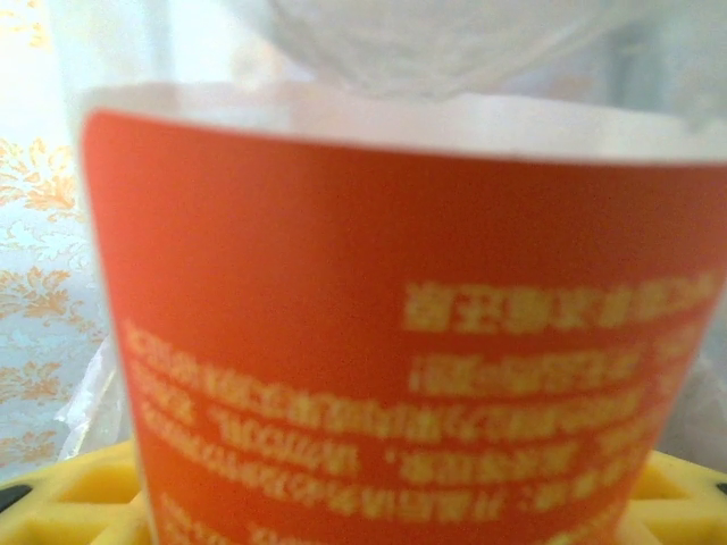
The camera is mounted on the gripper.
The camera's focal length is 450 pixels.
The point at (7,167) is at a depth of 24.8 centimeters.
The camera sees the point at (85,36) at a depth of 22.2 centimeters.
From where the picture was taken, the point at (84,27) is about 22.0 centimeters away.
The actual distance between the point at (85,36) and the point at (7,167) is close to 8.9 centimeters.
